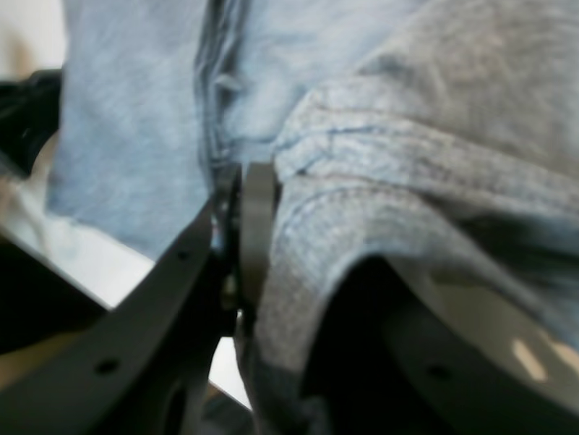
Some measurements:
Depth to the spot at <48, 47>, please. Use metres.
0.364 metres
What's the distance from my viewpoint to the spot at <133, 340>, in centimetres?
6.1 centimetres
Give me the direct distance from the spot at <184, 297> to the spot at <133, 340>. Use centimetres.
1.3 centimetres
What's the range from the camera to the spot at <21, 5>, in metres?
0.378 metres
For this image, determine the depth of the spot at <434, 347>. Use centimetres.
6.3 centimetres
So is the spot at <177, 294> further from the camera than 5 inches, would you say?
no
